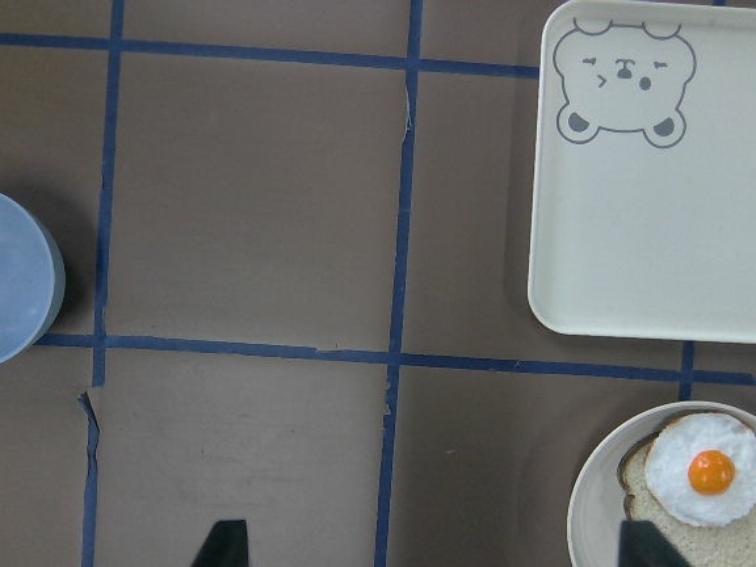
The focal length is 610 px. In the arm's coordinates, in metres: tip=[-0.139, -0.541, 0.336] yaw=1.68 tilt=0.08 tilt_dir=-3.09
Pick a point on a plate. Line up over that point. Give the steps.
Plate: pixel (595, 511)
Where the gripper would land: (395, 377)
Gap right in the picture ≈ 0.163 m
Gap up in the picture ≈ -0.110 m
Picture right, in the arm's axes = (cos(yaw), sin(yaw)) = (cos(1.68), sin(1.68)) = (-0.109, 0.994)
Picture up, in the arm's axes = (-sin(yaw), cos(yaw)) = (-0.994, -0.109)
Move = gap right × picture right + gap up × picture up = 0.163 × (-0.109, 0.994) + (-0.110) × (-0.994, -0.109) = (0.092, 0.174) m
New position = tip + move = (-0.139, -0.541) + (0.092, 0.174) = (-0.047, -0.367) m
Distance to move = √(0.092² + 0.174²) = 0.197 m
Lined up before moving (within 0.02 m)? 0.197 ≥ 0.02, so no
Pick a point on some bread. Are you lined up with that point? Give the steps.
Bread: pixel (743, 551)
Where the gripper would land: (395, 377)
Gap right in the picture ≈ 0.276 m
Gap up in the picture ≈ -0.139 m
Picture right, in the arm's axes = (cos(yaw), sin(yaw)) = (cos(1.68), sin(1.68)) = (-0.109, 0.994)
Picture up, in the arm's axes = (-sin(yaw), cos(yaw)) = (-0.994, -0.109)
Move = gap right × picture right + gap up × picture up = 0.276 × (-0.109, 0.994) + (-0.139) × (-0.994, -0.109) = (0.108, 0.289) m
New position = tip + move = (-0.139, -0.541) + (0.108, 0.289) = (-0.031, -0.252) m
Distance to move = √(0.108² + 0.289²) = 0.309 m
Lined up (within 0.02 m)? 0.309 ≥ 0.02, so no
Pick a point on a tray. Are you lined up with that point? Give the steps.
Tray: pixel (664, 232)
Where the gripper would land: (395, 377)
Gap right in the picture ≈ 0.221 m
Gap up in the picture ≈ 0.118 m
Picture right, in the arm's axes = (cos(yaw), sin(yaw)) = (cos(1.68), sin(1.68)) = (-0.109, 0.994)
Picture up, in the arm's axes = (-sin(yaw), cos(yaw)) = (-0.994, -0.109)
Move = gap right × picture right + gap up × picture up = 0.221 × (-0.109, 0.994) + 0.118 × (-0.994, -0.109) = (-0.141, 0.207) m
New position = tip + move = (-0.139, -0.541) + (-0.141, 0.207) = (-0.280, -0.334) m
Distance to move = √((-0.141)² + 0.207²) = 0.250 m
Lined up (within 0.02 m)? 0.250 ≥ 0.02, so no
